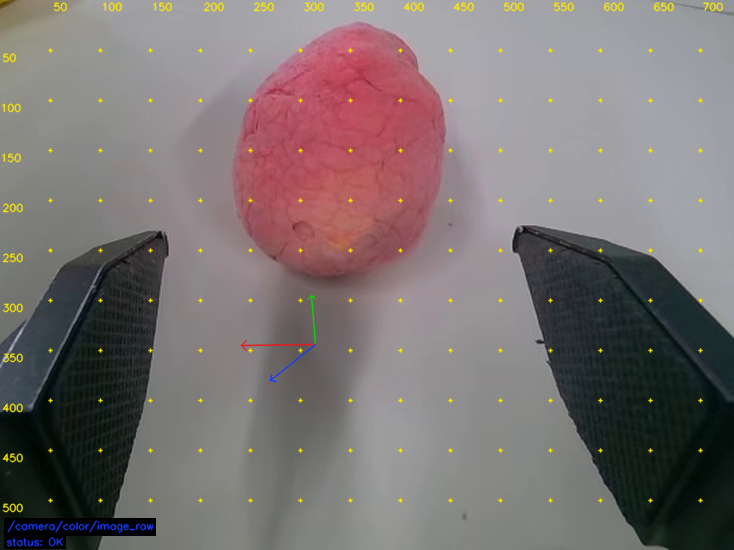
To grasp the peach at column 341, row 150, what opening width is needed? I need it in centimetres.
Approximately 5.5 cm.

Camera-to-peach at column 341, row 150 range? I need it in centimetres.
Approximately 12.9 cm.

